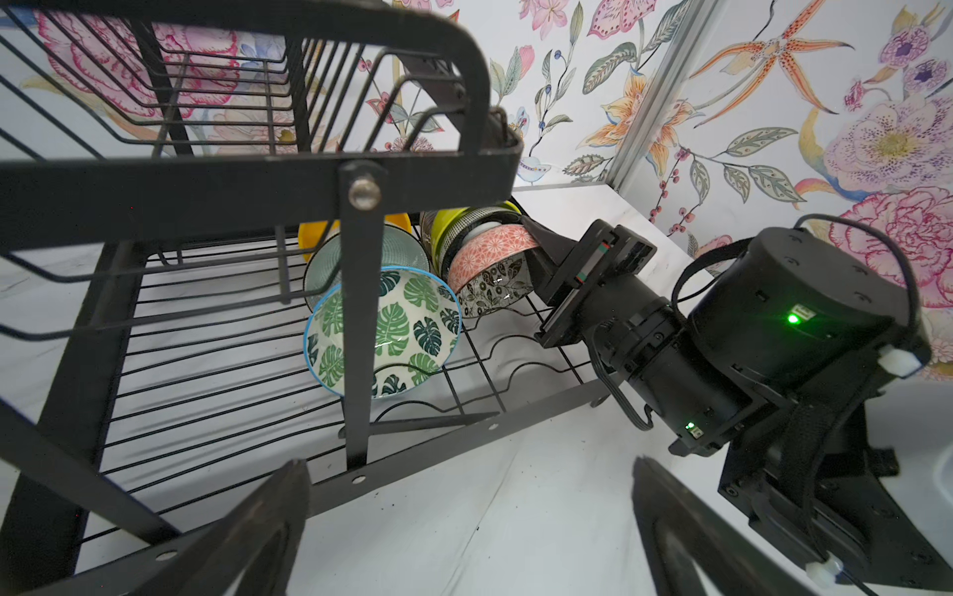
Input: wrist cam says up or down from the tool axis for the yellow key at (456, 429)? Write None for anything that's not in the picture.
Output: None
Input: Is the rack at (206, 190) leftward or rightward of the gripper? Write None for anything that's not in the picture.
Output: Left
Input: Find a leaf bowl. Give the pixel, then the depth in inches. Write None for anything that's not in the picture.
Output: (407, 331), 12.5 in
